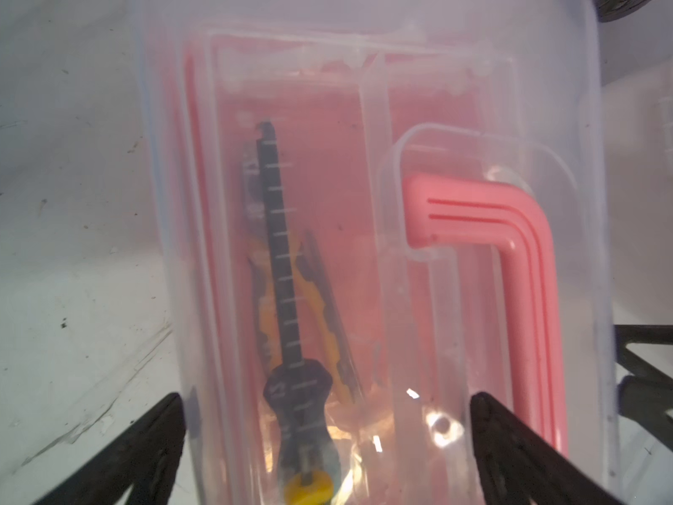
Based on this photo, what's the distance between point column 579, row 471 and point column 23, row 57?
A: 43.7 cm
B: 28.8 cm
B
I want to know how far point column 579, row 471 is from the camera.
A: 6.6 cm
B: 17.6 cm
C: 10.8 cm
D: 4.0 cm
A
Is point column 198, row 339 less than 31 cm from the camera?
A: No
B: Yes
B
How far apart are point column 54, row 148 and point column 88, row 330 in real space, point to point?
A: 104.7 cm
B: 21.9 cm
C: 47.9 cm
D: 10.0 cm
D
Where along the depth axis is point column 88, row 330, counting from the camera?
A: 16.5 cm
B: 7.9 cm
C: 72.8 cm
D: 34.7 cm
A
